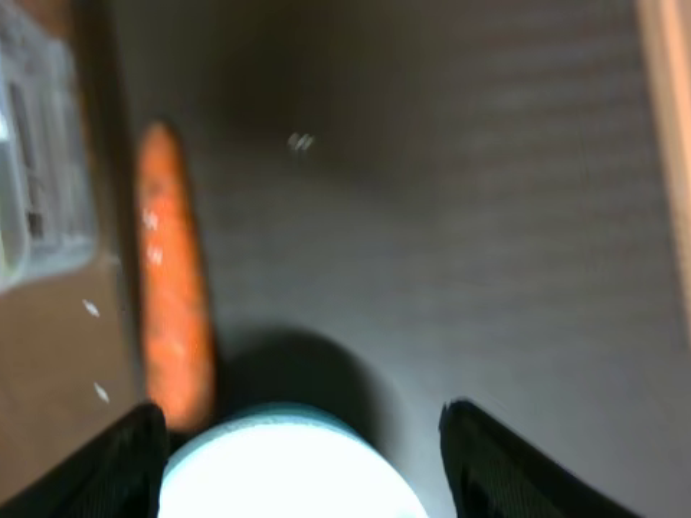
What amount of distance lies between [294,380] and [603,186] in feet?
0.565

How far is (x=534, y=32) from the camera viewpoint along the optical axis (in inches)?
8.73

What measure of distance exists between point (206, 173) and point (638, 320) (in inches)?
8.53

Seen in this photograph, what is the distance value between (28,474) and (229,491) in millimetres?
116

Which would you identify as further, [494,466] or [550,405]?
[550,405]

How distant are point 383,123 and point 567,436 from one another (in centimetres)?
17.5

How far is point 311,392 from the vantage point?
22.4 cm

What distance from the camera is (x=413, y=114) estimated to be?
0.220m

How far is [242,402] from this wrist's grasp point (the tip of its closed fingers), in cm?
13.8

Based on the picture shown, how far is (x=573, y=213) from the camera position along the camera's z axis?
22.9 centimetres

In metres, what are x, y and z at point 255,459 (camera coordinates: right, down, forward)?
(-0.036, 0.079, 0.181)

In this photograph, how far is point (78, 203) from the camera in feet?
0.638

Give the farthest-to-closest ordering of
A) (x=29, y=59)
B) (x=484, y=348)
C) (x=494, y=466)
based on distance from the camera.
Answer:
(x=484, y=348)
(x=29, y=59)
(x=494, y=466)

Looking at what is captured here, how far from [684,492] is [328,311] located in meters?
0.196

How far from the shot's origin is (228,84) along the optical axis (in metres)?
0.211

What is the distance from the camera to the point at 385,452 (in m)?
0.229

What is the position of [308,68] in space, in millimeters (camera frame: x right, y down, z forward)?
(-17, -88, 214)

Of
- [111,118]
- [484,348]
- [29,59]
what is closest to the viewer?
[29,59]

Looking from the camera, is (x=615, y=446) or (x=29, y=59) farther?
(x=615, y=446)

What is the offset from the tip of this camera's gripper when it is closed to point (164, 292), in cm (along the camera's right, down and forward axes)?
(-6.7, -1.9, 9.8)

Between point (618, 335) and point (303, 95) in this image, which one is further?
point (618, 335)

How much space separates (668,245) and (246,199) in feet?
0.658

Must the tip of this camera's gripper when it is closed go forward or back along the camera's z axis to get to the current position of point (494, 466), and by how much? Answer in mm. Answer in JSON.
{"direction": "back", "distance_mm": 22}

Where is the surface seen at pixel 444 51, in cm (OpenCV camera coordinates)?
(4.5, -9.6, 21.9)

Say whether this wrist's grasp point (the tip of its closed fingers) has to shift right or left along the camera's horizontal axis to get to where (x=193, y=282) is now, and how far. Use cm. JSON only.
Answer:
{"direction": "left", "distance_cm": 5.7}

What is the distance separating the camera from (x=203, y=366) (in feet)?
0.649

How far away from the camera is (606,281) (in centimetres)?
23.3
